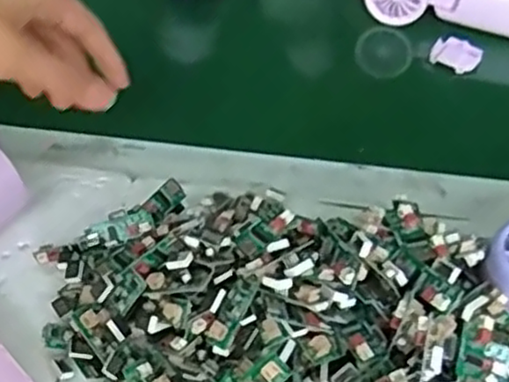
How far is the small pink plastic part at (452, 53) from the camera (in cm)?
57.5
